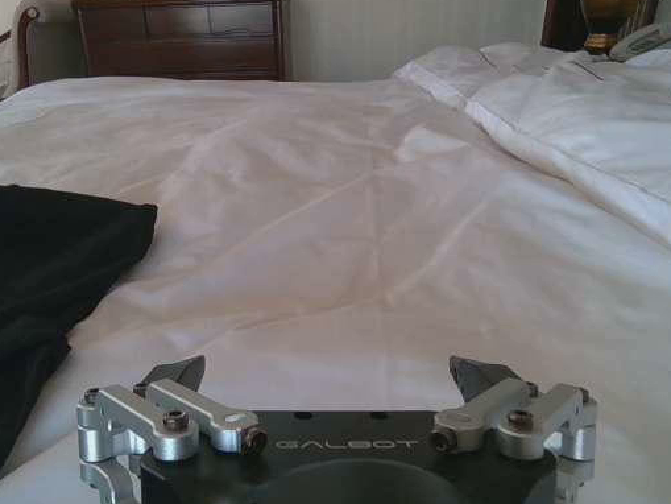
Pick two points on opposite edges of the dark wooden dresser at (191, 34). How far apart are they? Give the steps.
Actual size ≈ 113.7 cm
Edge pixels: (82, 34), (285, 34)
Apparent size = 285 − 82 = 203 px
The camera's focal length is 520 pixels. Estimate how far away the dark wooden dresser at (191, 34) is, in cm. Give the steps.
Distance = focal length × actual size / apparent size = 520 × 113.7 / 203 = 291.3 cm
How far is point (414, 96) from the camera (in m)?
1.108
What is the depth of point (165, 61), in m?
2.892
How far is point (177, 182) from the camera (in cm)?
62.9
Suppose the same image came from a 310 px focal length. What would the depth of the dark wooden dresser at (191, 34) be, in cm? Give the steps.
Distance = focal length × actual size / apparent size = 310 × 113.7 / 203 = 173.6 cm
